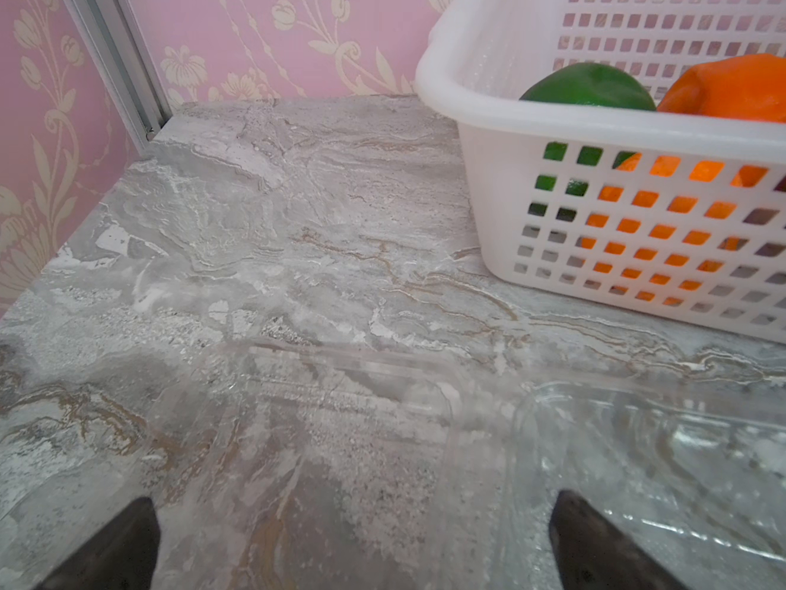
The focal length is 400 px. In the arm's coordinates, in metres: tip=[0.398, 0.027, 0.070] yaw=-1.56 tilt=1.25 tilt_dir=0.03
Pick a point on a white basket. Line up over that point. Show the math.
White basket: at (773, 260)
Spot straight below the gripper: (367, 573)
Offset right in the image ≈ 0.147 m
Offset up in the image ≈ 0.072 m
Image right, in the arm's axes = (cos(yaw), sin(yaw)) = (cos(-1.56), sin(-1.56)) = (0.011, -1.000)
Image up, in the arm's axes = (-sin(yaw), cos(yaw)) = (1.000, 0.011)
Move = offset right · image right + offset up · image up = 0.147 · (0.011, -1.000) + 0.072 · (1.000, 0.011) = (0.074, -0.146) m
Goal = tip + move = (0.398, 0.027) + (0.074, -0.146) = (0.472, -0.119) m
Distance to move = √(0.074² + (-0.146)²) = 0.164 m
Lined up already (within 0.02 m)? 0.164 ≥ 0.02, so no
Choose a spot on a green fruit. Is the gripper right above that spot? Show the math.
Green fruit: at (587, 82)
Spot straight below the gripper: (367, 573)
Offset right in the image ≈ 0.117 m
Offset up in the image ≈ 0.174 m
Image right, in the arm's axes = (cos(yaw), sin(yaw)) = (cos(-1.56), sin(-1.56)) = (0.011, -1.000)
Image up, in the arm's axes = (-sin(yaw), cos(yaw)) = (1.000, 0.011)
Move = offset right · image right + offset up · image up = 0.117 · (0.011, -1.000) + 0.174 · (1.000, 0.011) = (0.175, -0.115) m
Goal = tip + move = (0.398, 0.027) + (0.175, -0.115) = (0.573, -0.088) m
Distance to move = √(0.175² + (-0.115)²) = 0.209 m
Lined up (within 0.02 m)? 0.209 ≥ 0.02, so no
